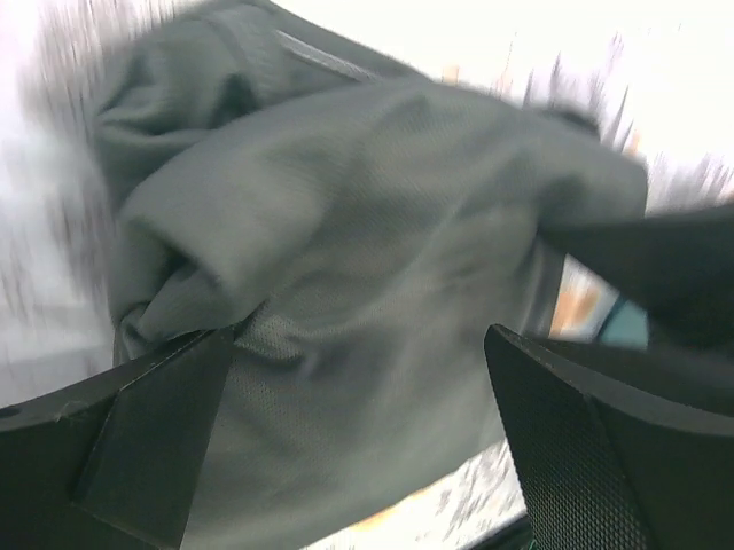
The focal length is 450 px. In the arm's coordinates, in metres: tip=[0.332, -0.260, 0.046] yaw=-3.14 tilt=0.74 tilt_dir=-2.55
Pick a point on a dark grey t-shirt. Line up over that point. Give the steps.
Dark grey t-shirt: at (343, 252)
Going straight down, the gripper lands at: (321, 308)
Error right in the image ≈ 0.008 m
Error up in the image ≈ 0.021 m
Image right, in the arm's axes = (cos(yaw), sin(yaw)) = (cos(-3.14), sin(-3.14)) = (-1.000, -0.002)
Image up, in the arm's axes = (-sin(yaw), cos(yaw)) = (0.002, -1.000)
Move = error right × image right + error up × image up = 0.008 × (-1.000, -0.002) + 0.021 × (0.002, -1.000) = (-0.008, -0.021) m
Target = tip + move = (0.332, -0.260) + (-0.008, -0.021) = (0.324, -0.281) m
Length of the move = √((-0.008)² + (-0.021)²) = 0.022 m
Lined up already (within 0.02 m)? 0.022 ≥ 0.02, so no
